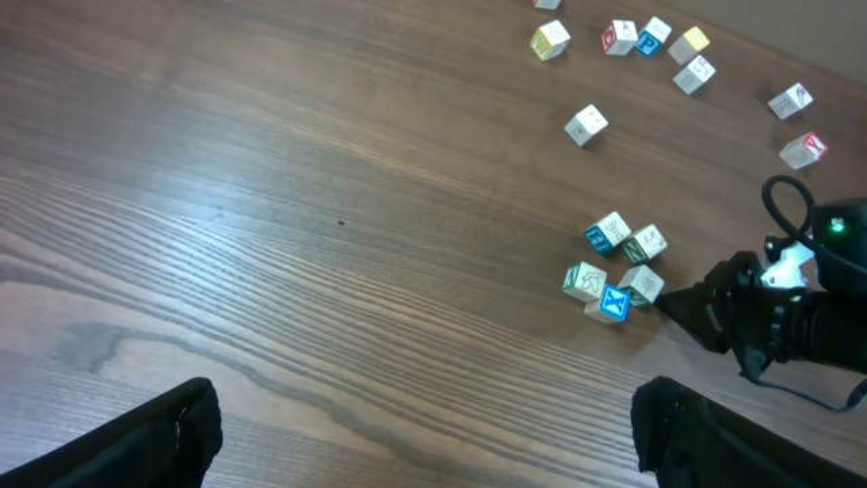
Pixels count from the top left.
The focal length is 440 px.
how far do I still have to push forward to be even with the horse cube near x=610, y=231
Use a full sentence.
In the gripper's forward direction, the gap from the tips to the horse cube near x=610, y=231 measures 352 mm.
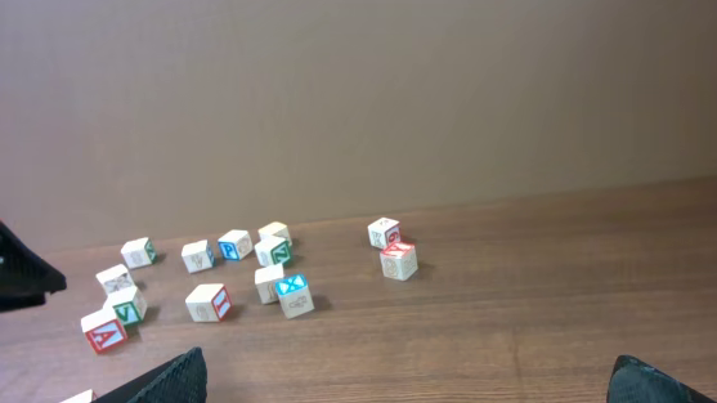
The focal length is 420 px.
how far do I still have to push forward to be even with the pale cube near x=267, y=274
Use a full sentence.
In the gripper's forward direction, the gap from the tips to the pale cube near x=267, y=274 measures 322 mm.
